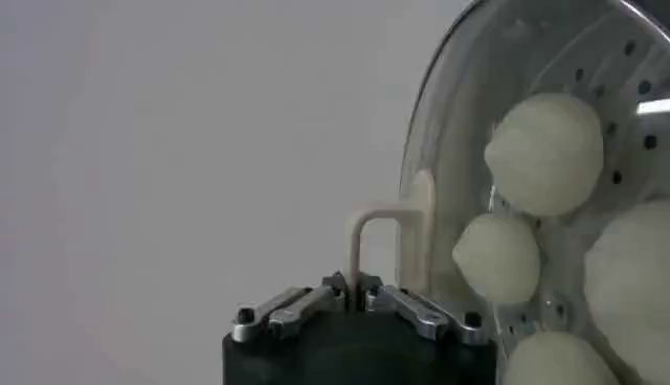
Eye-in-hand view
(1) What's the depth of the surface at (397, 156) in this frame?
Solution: It's about 522 millimeters away.
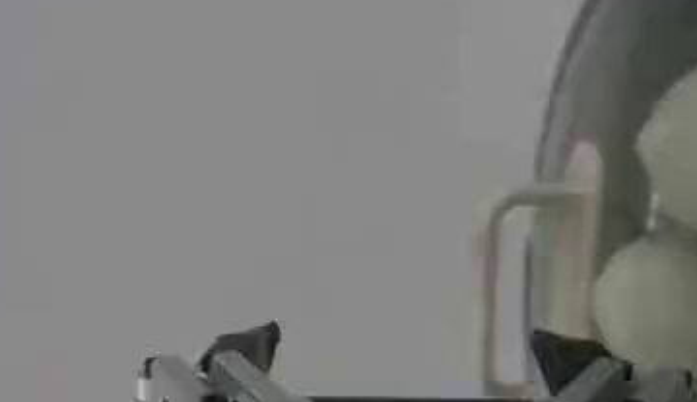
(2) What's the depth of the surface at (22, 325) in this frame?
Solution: It's about 620 millimeters away.
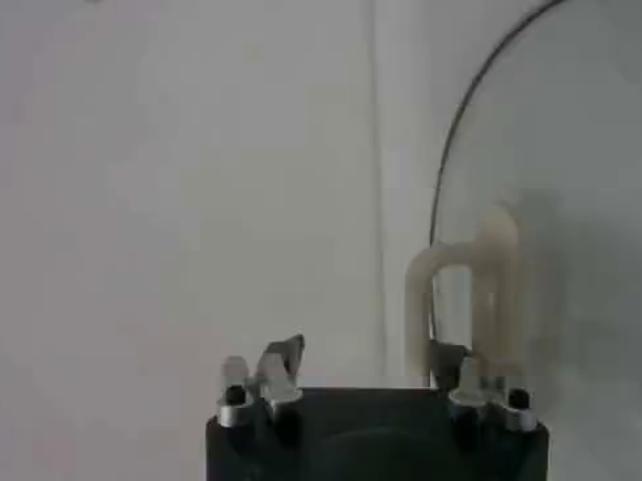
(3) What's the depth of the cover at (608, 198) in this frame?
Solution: It's about 162 millimeters away.
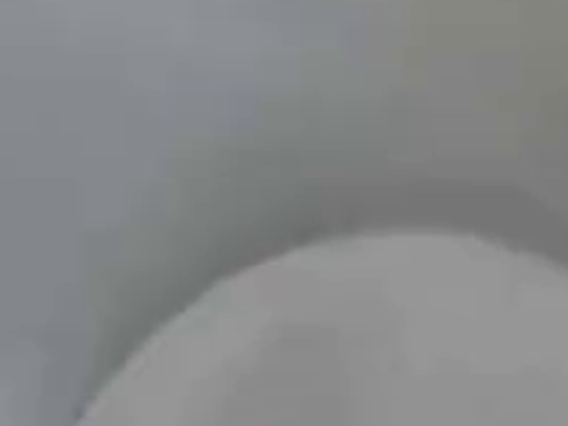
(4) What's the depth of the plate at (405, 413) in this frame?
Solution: It's about 372 millimeters away.
